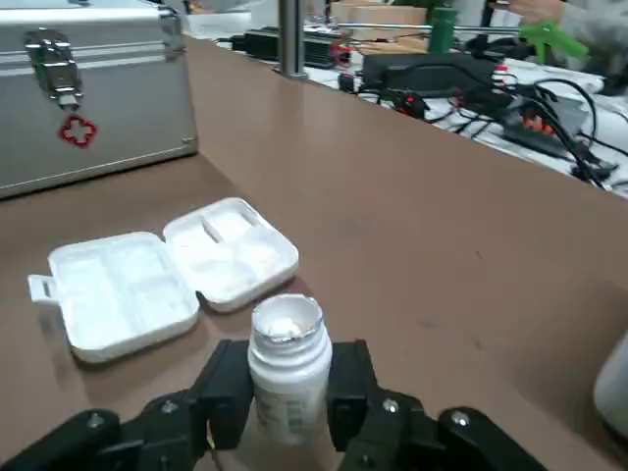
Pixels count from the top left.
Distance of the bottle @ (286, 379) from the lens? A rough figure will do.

~12 centimetres

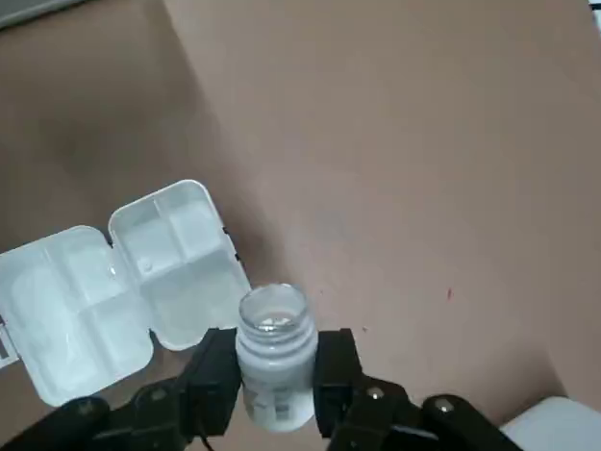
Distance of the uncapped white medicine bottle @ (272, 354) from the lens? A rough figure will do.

~11 centimetres

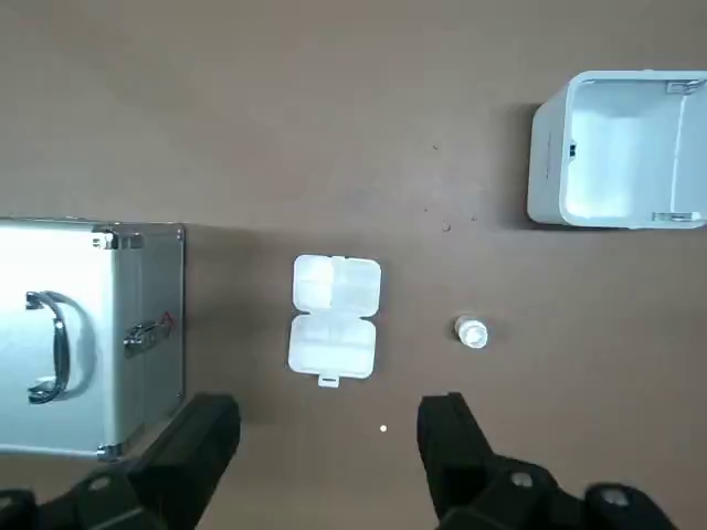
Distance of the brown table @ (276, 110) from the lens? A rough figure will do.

~54 centimetres

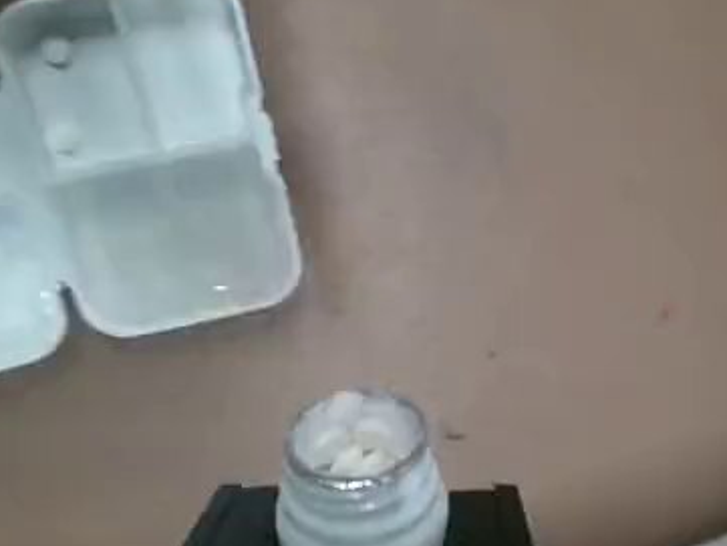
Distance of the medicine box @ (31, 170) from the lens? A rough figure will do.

~25 centimetres

